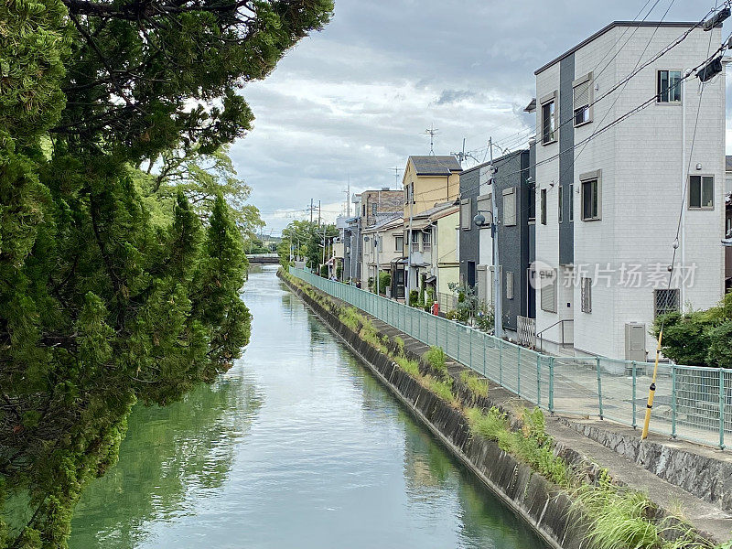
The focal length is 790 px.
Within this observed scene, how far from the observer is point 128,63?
7.73 meters

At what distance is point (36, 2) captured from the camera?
5.29 metres

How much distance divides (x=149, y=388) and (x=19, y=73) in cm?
301

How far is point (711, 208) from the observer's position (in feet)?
66.4

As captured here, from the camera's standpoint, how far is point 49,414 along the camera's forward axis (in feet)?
22.8

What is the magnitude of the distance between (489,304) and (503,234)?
294 centimetres

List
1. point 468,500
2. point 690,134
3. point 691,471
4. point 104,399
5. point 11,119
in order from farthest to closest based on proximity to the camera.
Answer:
1. point 690,134
2. point 468,500
3. point 691,471
4. point 104,399
5. point 11,119

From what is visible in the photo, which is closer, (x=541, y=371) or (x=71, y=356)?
(x=71, y=356)

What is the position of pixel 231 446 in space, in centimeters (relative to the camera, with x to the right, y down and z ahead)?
(-315, 404, 1853)

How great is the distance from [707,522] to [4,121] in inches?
298

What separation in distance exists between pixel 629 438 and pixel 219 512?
6.98 meters

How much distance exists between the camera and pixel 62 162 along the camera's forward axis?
660cm

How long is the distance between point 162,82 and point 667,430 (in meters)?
8.68

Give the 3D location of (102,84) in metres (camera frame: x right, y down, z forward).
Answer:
(-2.55, -1.84, 7.64)

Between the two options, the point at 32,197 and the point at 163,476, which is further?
the point at 163,476

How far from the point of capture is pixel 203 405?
23.5 meters

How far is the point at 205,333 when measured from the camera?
734 centimetres

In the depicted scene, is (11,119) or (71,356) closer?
(11,119)

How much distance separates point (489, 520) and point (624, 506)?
440 centimetres

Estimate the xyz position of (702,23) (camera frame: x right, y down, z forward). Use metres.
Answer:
(5.77, -4.31, 13.51)

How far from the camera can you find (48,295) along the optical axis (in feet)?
22.4

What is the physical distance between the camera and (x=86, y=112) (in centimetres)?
760

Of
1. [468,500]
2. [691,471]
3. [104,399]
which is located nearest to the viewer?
[104,399]
